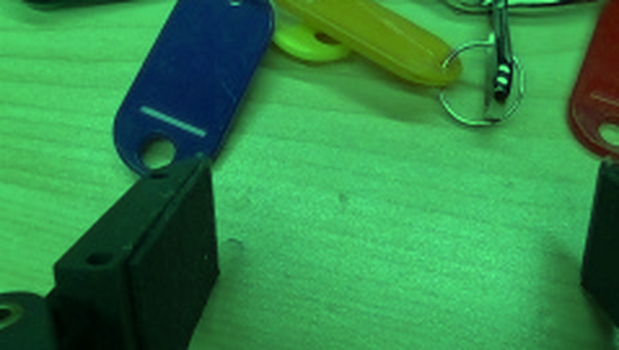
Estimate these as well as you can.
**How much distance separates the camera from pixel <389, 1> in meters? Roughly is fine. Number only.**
0.14

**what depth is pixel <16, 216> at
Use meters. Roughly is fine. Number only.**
0.12

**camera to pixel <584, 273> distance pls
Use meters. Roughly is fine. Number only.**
0.10

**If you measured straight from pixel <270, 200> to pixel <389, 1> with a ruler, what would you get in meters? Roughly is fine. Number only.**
0.06

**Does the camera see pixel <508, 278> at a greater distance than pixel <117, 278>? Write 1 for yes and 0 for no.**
1

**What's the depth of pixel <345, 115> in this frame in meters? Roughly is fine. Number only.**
0.12

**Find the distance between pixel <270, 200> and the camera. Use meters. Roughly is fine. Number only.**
0.11

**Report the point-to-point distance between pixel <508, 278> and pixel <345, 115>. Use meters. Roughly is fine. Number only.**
0.05

